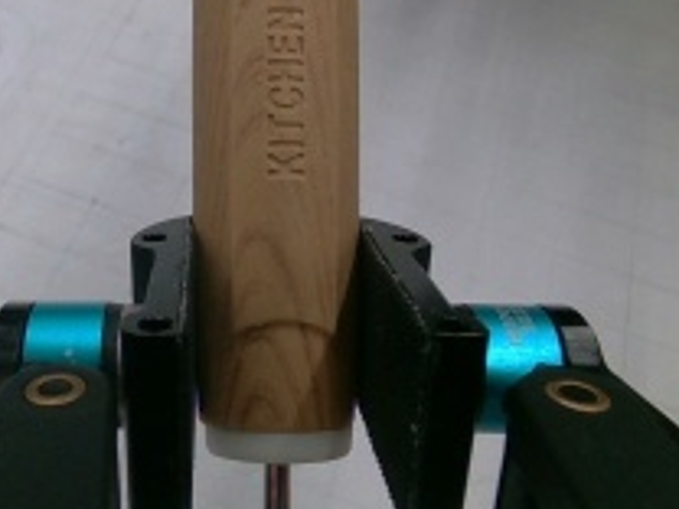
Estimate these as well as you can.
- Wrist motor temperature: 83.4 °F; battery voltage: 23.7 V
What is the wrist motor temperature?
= The wrist motor temperature is 83.4 °F.
- Camera distance of the handle at (275, 99)? I need it in centimeters. A rough figure will do. Leave out the unit.
= 8
- What's the distance from my viewpoint to the surface at (625, 311)? I need it in centimeters. A rough figure will do. Leave out the unit.
= 24
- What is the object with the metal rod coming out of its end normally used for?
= Kitchen work, such as cooking
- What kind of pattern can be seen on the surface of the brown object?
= It has a wood grain pattern with curved, darker lines.
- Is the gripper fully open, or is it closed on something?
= Closed on an object
- What's the distance to the surface at (282, 265) from the camera position? I need it in centimeters. A rough figure will do. Leave out the unit.
= 8
